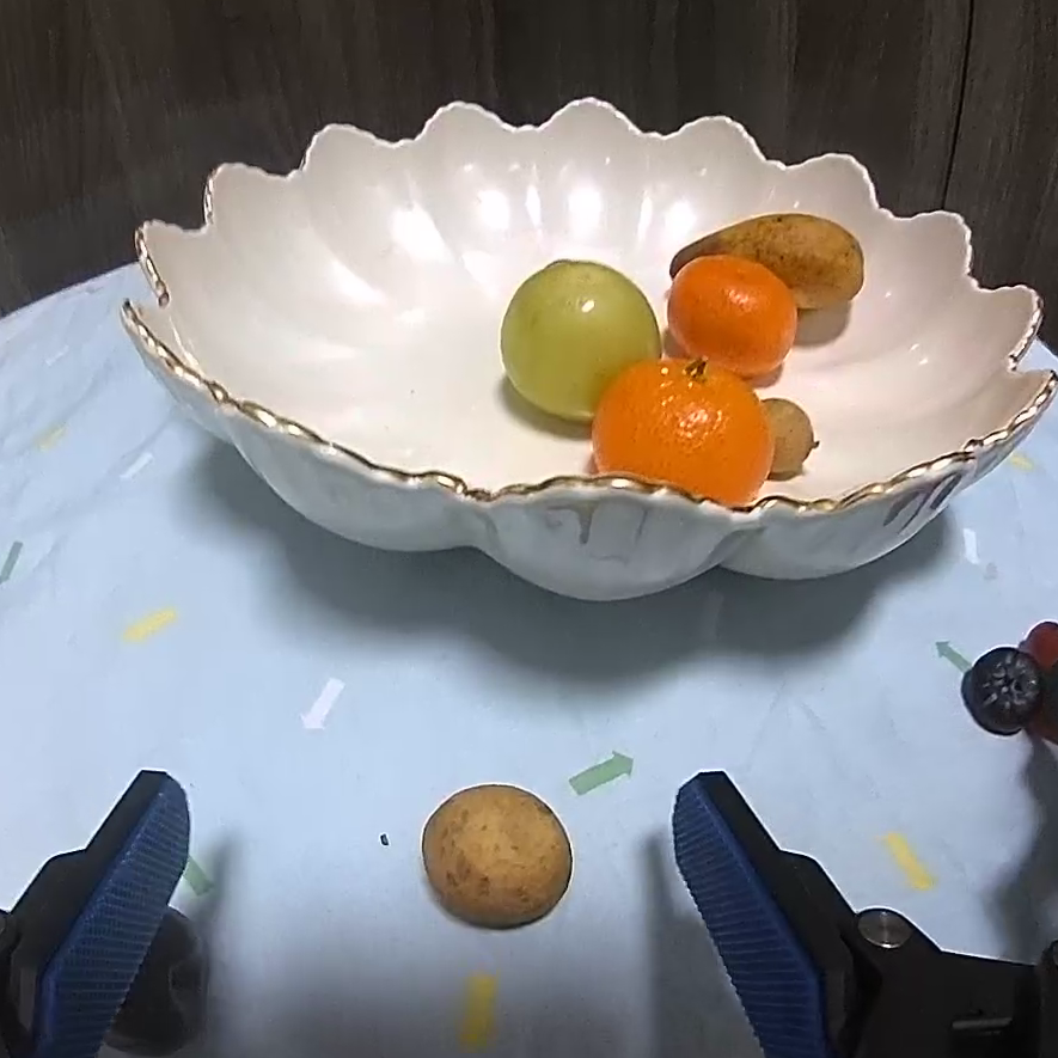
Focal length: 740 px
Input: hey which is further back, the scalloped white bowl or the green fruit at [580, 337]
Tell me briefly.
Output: Farther: the scalloped white bowl
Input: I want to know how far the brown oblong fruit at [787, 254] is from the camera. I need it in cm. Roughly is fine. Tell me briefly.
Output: 22 cm, roughly.
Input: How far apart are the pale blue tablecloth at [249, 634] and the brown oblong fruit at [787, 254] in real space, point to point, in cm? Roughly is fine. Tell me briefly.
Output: They're about 22 cm apart.
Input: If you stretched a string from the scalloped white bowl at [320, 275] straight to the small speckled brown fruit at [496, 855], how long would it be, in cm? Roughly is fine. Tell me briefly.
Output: Estimated: 23 cm.
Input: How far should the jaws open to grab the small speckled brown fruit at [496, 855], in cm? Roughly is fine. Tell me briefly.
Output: Probably around 3 cm.
